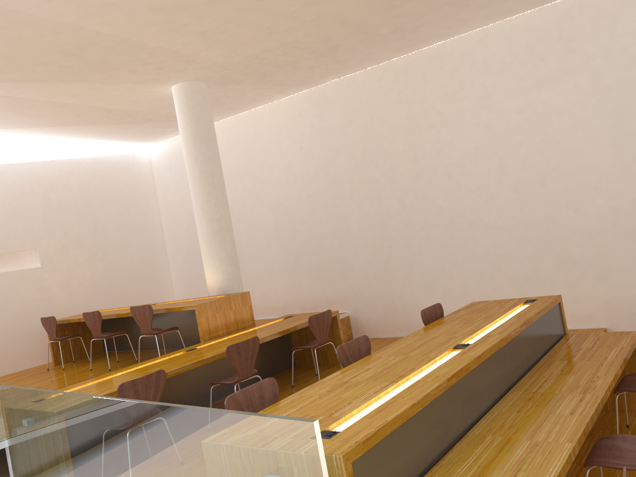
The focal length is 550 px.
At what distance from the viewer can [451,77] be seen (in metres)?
6.34

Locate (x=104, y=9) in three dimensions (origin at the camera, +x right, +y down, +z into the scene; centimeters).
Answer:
(-179, -192, 461)

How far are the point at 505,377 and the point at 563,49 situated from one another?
12.5ft

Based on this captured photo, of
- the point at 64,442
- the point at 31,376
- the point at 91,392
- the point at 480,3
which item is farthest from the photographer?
the point at 31,376

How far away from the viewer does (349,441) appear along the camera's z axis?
6.92 feet

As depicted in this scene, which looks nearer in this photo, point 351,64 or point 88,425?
point 88,425

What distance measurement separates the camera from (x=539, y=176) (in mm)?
5868

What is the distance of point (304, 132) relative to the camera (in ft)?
25.2

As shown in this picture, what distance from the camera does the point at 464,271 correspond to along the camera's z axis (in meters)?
6.48

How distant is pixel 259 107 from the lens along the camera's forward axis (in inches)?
320

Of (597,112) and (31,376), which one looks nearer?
(597,112)

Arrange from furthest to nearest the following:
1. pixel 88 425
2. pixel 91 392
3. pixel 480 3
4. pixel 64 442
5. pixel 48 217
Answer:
1. pixel 48 217
2. pixel 480 3
3. pixel 91 392
4. pixel 64 442
5. pixel 88 425

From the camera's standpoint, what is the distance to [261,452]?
2092 millimetres

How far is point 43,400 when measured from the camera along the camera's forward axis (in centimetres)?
345

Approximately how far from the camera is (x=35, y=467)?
3.68m

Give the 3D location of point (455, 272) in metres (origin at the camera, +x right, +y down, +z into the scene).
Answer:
(1.64, 0.40, 6.55)

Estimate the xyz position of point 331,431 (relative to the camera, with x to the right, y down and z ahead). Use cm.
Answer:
(6, 79, 226)

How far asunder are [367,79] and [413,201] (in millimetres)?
1678

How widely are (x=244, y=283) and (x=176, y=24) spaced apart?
4518mm

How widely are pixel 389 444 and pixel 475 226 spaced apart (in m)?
4.48

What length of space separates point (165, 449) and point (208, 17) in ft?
12.7

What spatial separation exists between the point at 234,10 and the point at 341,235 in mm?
3414

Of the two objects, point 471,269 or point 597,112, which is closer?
point 597,112
